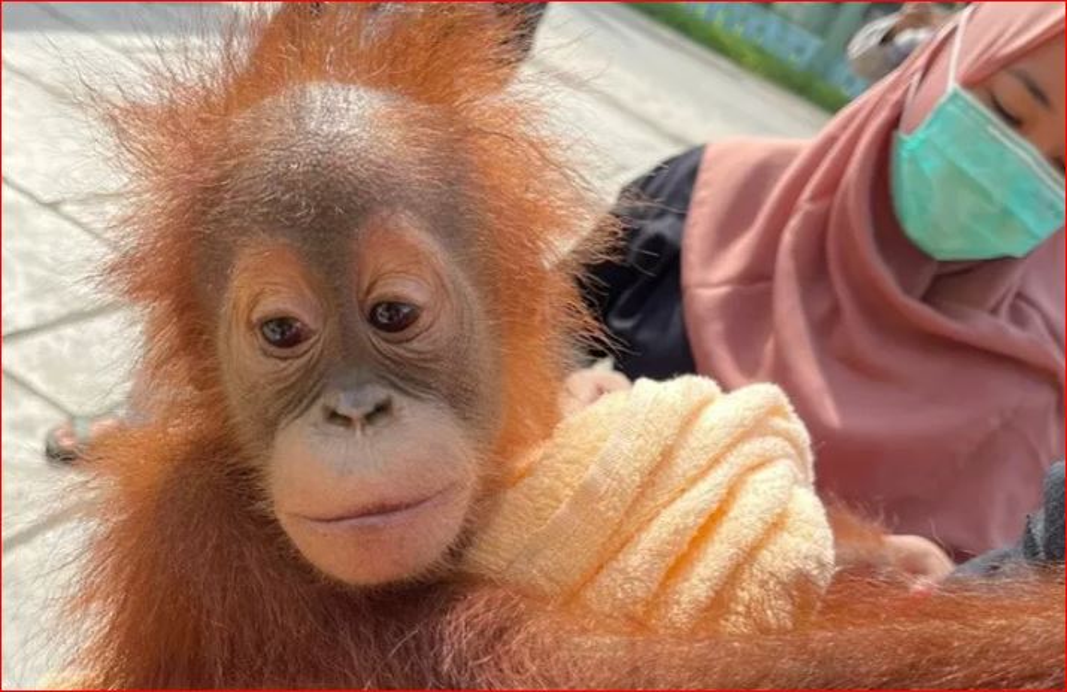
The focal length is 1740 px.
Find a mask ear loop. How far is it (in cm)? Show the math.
Position in the image: (952, 55)
Edge pixels: (906, 106), (973, 6)
Size in the image = √((973 - 906)² + (106 - 6)²) = 120 px
Physical size ≈ 7.8 cm
Distance from the camera = focal length · physical size / size in the image = 1740 · 7.8 / 120 = 113.1 cm
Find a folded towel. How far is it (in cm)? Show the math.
Position in the image: (667, 513)
Edge pixels: (479, 528), (823, 507)
Size in the image = √((823 - 479)² + (528 - 507)²) = 345 px
Physical size ≈ 15.4 cm
Distance from the camera = focal length · physical size / size in the image = 1740 · 15.4 / 345 = 77.7 cm
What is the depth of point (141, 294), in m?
0.844
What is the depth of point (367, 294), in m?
0.770
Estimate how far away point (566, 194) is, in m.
0.903
